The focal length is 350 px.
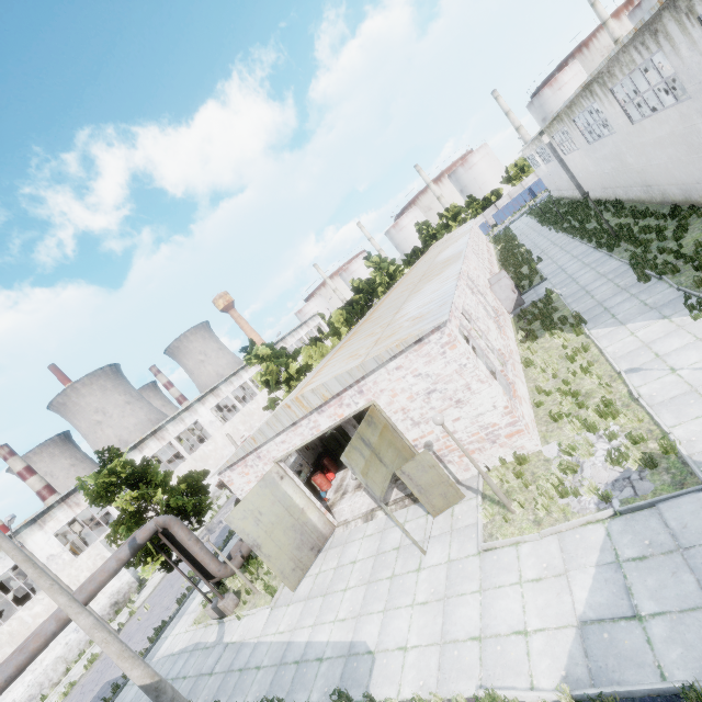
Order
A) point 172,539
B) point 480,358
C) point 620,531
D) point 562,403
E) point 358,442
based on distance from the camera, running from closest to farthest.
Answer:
1. point 620,531
2. point 358,442
3. point 562,403
4. point 172,539
5. point 480,358

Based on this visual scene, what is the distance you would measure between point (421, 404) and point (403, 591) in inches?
208

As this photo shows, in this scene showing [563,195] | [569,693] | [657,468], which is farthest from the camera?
[563,195]

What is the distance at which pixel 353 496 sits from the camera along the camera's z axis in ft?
53.5

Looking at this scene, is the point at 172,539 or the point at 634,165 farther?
the point at 634,165

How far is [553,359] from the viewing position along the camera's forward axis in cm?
1382

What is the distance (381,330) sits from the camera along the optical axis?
14.2 metres

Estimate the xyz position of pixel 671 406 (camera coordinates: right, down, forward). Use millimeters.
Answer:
(8005, 1382, 8758)

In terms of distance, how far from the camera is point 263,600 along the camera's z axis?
1440 centimetres

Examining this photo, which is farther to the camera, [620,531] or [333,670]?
[333,670]

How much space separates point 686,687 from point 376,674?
607 cm

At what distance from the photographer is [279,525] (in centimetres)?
1377

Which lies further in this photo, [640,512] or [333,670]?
[333,670]

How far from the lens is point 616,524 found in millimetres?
7324

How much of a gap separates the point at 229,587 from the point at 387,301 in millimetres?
17812

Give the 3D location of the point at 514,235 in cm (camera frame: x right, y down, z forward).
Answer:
(2088, -1473, 4469)

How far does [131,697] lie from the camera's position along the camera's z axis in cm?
1534

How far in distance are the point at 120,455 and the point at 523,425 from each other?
18.1m

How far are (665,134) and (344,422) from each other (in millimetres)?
19970

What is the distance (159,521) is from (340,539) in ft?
25.9

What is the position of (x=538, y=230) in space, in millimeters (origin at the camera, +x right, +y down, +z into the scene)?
(20430, -13121, 38344)

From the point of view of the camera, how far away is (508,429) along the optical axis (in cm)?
1073

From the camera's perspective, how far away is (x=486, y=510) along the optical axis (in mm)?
10125
